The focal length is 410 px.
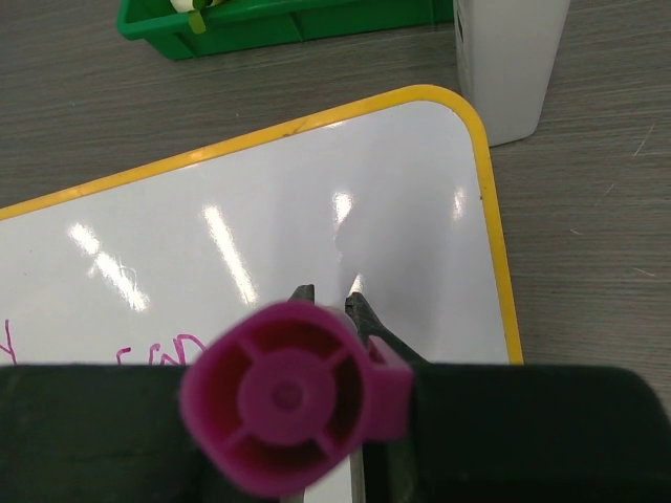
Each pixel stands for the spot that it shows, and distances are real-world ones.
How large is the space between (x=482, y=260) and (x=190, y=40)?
38.2 centimetres

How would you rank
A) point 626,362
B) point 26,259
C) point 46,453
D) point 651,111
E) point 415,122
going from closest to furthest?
point 46,453, point 415,122, point 26,259, point 626,362, point 651,111

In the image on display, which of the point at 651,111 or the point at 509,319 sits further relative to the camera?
the point at 651,111

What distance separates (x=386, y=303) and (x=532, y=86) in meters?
0.169

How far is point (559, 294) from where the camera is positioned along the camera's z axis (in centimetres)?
27.9

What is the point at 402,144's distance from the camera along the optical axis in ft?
0.522

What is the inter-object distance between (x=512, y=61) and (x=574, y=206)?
4.76 inches

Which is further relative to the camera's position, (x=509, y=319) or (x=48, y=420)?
(x=509, y=319)

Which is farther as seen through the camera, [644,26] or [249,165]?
[644,26]

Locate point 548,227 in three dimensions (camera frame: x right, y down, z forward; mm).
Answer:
(151, -16, 291)

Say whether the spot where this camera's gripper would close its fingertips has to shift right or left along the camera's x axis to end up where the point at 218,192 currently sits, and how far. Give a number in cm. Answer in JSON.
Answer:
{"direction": "left", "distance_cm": 4.9}

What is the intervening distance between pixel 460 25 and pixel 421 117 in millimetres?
125

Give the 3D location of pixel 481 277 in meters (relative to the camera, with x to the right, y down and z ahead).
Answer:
(0.060, 0.011, 0.170)

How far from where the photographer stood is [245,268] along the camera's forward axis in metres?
0.191

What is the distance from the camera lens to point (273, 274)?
0.619 feet

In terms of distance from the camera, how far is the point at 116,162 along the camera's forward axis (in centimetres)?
44.4

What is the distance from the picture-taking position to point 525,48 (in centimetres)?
21.5

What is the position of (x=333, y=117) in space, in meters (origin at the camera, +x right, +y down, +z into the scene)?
(-0.001, -0.052, 0.160)

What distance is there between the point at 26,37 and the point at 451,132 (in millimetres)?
664

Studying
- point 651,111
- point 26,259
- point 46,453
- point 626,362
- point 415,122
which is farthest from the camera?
point 651,111

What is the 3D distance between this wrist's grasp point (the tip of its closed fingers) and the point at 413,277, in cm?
4.5

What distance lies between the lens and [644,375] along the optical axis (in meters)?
0.254

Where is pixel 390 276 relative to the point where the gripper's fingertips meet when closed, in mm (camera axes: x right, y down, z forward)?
(26, -7, 28)

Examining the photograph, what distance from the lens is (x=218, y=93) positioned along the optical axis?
0.420 meters

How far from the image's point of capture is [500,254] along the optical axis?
0.166m

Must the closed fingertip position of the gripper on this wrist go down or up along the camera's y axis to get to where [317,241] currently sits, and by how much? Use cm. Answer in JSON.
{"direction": "up", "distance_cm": 2.2}

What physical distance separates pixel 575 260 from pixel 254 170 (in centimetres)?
23.0
